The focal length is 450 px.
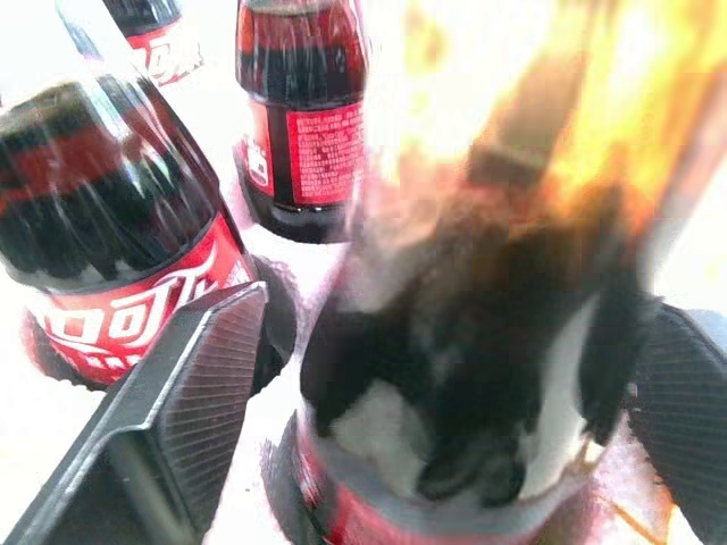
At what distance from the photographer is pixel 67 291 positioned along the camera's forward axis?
0.10 metres

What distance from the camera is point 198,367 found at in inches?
2.60

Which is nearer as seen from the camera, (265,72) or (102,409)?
(102,409)

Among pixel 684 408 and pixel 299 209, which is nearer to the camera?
pixel 684 408

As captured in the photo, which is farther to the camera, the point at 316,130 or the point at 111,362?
the point at 316,130

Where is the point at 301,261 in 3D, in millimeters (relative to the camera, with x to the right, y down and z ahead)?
(-21, -4, 161)

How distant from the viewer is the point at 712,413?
0.07m

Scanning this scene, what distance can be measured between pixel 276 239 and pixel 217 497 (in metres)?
0.11

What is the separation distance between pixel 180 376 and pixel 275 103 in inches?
4.25

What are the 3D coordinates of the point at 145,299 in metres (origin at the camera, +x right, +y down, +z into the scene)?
(-0.048, 0.006, 0.101)

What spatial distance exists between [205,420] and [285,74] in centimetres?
11.1

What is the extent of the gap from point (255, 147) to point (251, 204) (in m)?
0.02

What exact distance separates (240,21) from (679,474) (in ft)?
0.53

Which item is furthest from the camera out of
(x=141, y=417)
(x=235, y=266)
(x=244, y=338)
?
(x=235, y=266)

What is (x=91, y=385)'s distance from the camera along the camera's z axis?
11.1 cm

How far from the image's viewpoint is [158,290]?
10.1cm

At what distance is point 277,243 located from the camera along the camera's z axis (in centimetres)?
16.7

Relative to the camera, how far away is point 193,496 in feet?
0.21

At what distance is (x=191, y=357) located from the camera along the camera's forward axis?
0.215 ft

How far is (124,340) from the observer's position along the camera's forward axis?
103mm

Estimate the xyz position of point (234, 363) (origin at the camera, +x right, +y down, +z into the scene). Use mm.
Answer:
(-23, 17, 81)

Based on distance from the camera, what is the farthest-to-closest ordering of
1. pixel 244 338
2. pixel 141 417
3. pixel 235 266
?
1. pixel 235 266
2. pixel 244 338
3. pixel 141 417

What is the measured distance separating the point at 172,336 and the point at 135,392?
0.036 feet
